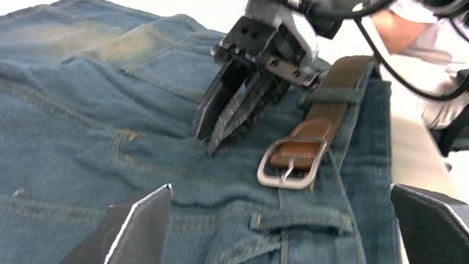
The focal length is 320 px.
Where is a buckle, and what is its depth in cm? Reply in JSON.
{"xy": [284, 181], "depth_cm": 22.1}
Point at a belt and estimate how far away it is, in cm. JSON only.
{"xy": [297, 154], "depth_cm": 23.6}
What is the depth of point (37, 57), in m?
0.316
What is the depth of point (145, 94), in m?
0.281
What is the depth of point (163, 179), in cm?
22.1
